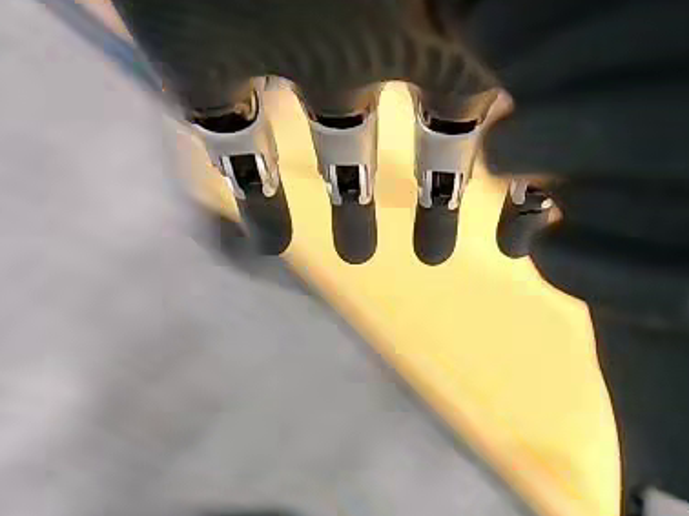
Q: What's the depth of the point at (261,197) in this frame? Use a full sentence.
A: The range from the camera to the point at (261,197) is 164 mm.
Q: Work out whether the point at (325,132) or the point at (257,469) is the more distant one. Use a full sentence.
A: For the point at (325,132) versus the point at (257,469), the deeper object is the point at (257,469).
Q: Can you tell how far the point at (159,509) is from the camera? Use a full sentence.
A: The range from the camera to the point at (159,509) is 443 mm.
